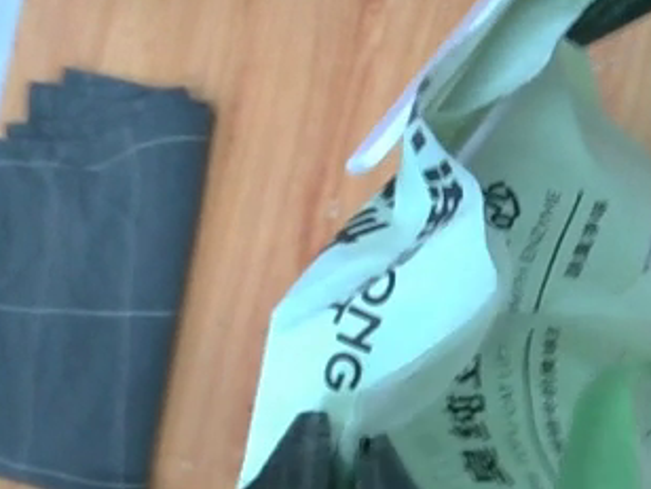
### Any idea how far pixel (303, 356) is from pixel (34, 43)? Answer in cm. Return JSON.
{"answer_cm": 54.5}

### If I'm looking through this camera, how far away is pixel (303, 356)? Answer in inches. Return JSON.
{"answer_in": 5.7}

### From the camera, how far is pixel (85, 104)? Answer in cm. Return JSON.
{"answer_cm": 54.4}

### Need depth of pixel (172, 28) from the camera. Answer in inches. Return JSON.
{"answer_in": 20.6}

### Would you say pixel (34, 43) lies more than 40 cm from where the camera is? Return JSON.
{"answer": true}

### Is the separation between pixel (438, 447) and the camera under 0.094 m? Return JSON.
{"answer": false}

